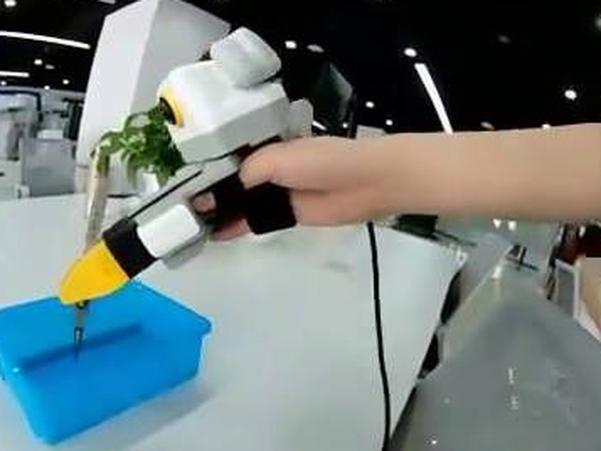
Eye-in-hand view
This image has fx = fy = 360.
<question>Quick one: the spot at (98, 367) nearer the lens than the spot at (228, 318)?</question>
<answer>yes</answer>
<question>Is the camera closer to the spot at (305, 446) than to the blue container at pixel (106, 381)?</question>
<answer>no</answer>
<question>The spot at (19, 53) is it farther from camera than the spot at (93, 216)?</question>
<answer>yes</answer>
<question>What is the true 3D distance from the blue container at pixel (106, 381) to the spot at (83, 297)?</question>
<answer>Roughly 2.6 inches.</answer>
